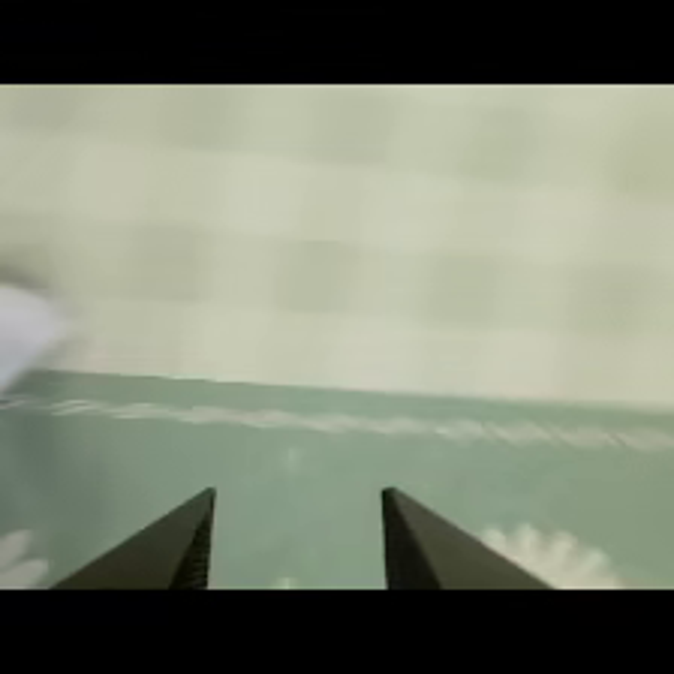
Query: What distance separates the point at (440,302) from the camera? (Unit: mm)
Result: 385
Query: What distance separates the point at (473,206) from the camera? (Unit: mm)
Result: 379
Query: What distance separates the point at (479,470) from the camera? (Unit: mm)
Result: 393
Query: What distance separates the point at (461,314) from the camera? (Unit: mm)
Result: 386
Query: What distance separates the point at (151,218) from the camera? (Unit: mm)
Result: 376
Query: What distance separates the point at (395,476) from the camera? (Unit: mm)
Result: 391
